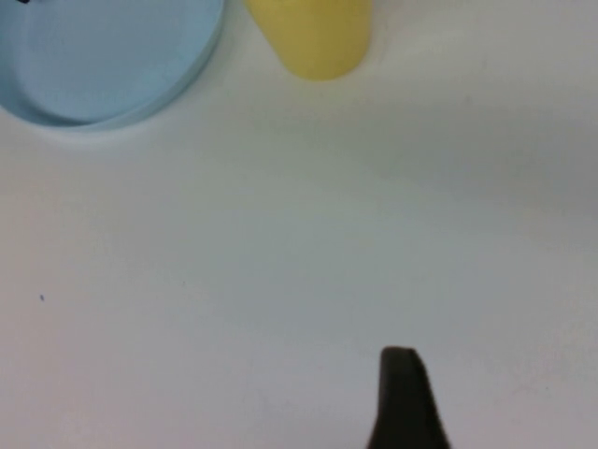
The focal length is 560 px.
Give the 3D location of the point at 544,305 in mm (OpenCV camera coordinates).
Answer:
(130, 38, 293)

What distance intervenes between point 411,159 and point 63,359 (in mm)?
242

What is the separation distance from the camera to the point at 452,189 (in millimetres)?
324

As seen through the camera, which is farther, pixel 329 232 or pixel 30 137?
pixel 30 137

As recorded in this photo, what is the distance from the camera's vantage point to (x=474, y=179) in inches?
12.71

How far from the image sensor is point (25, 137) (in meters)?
0.405

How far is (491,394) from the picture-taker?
0.287m

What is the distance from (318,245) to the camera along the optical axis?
13.01 inches

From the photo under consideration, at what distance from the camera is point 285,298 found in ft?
1.065

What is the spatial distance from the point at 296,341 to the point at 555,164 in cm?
17.4

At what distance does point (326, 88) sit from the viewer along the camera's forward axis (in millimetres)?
358

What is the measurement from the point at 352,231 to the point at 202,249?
9.3 centimetres

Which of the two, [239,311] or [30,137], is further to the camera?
[30,137]

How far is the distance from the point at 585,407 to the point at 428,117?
17.7 cm

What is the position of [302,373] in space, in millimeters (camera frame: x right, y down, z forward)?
(6, 78, 310)

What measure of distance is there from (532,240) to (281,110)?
0.551 feet

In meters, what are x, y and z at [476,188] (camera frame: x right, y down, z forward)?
(0.104, -0.024, 0.321)

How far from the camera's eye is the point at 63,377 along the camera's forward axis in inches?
13.44

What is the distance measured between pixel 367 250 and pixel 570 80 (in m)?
0.152

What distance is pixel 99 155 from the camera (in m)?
0.383
